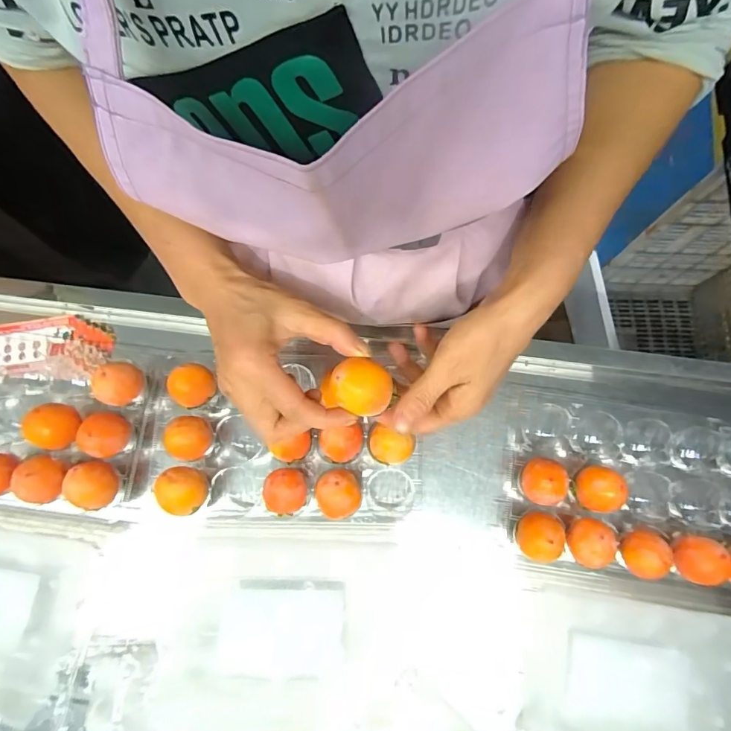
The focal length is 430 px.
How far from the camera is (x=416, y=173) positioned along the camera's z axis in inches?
8.27

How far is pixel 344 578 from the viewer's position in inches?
14.04

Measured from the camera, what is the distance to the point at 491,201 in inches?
9.63

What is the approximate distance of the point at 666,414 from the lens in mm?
391

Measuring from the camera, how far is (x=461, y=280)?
13.31 inches

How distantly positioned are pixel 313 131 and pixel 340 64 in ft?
0.117

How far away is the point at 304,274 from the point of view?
339 mm

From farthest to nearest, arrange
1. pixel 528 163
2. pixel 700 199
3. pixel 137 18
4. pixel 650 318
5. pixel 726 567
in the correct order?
1. pixel 650 318
2. pixel 700 199
3. pixel 726 567
4. pixel 528 163
5. pixel 137 18

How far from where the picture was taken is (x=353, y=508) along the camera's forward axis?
35.3 cm

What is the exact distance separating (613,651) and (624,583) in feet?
0.185

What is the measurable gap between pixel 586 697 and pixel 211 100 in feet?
1.628

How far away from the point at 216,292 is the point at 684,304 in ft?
4.695

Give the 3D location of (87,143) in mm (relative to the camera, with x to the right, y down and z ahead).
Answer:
(-196, -157, 319)

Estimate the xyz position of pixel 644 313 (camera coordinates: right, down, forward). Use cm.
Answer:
(83.6, -15.5, 123.9)

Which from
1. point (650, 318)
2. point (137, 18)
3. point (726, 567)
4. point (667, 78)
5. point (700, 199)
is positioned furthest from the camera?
point (650, 318)

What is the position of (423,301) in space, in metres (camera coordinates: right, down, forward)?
(0.048, -0.052, 0.349)

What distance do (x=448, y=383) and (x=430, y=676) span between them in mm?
261

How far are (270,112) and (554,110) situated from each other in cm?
13.2

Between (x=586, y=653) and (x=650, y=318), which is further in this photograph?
(x=650, y=318)

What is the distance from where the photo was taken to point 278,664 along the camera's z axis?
34.0cm

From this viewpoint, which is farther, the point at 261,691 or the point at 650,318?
the point at 650,318

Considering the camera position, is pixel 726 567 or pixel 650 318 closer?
pixel 726 567

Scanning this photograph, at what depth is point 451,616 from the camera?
14.15 inches
